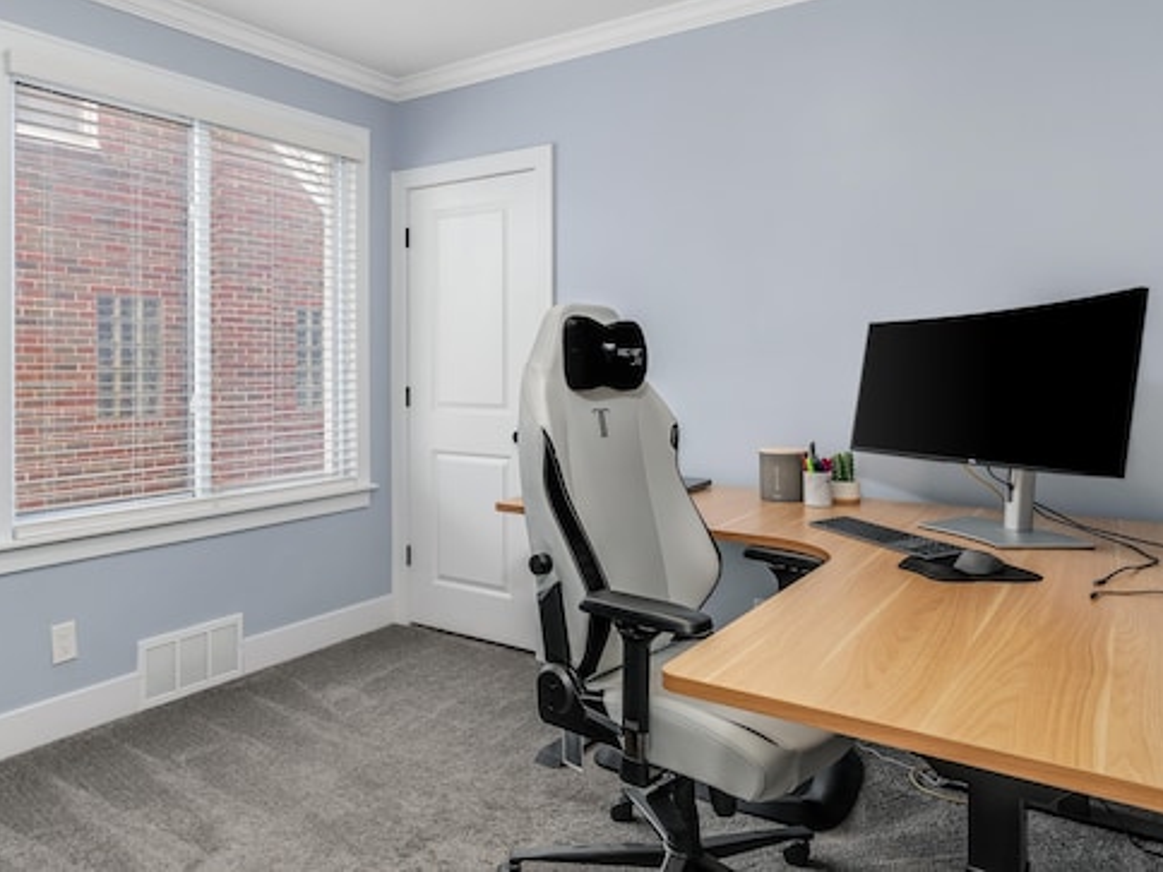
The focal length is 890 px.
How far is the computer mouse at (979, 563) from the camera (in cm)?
181.3
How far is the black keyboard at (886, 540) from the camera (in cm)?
217.3
